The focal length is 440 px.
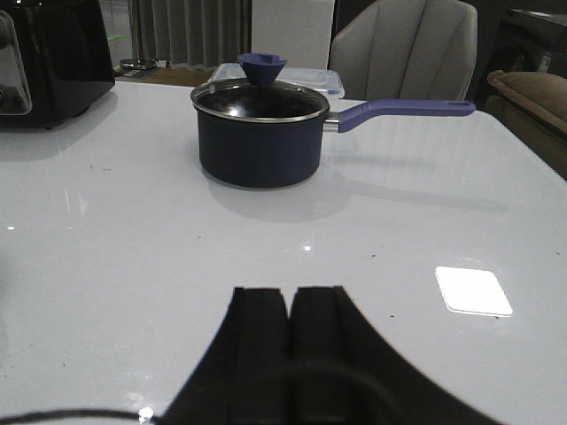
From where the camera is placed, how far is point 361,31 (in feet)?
5.17

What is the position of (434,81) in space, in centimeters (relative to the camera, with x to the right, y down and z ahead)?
(53.3, -42.0, 152.2)

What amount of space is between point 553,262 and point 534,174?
0.23 m

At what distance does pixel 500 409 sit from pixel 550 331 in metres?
0.10

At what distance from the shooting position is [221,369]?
82 mm

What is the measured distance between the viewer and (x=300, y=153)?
1.712ft

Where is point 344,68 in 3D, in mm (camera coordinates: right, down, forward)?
(233, -490, 1604)

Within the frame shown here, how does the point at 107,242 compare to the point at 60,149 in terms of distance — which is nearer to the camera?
the point at 107,242

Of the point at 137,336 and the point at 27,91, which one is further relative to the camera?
the point at 27,91

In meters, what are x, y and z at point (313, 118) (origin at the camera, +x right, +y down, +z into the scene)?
(0.038, -0.098, 0.507)

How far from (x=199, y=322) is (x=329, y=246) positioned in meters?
0.16

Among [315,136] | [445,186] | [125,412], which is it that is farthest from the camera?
[445,186]

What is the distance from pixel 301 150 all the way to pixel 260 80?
10.1 centimetres

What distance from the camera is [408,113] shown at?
21.29 inches

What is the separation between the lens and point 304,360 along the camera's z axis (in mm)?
85

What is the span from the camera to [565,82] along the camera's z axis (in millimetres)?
1445

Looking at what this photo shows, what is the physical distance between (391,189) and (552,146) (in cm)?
104.6

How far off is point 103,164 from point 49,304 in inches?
10.20

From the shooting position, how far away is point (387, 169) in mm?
607

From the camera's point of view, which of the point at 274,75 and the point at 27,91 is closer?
the point at 274,75

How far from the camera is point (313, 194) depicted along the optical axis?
52.9 cm

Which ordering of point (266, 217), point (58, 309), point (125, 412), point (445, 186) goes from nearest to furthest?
point (125, 412)
point (58, 309)
point (266, 217)
point (445, 186)

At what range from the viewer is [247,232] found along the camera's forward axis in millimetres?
448
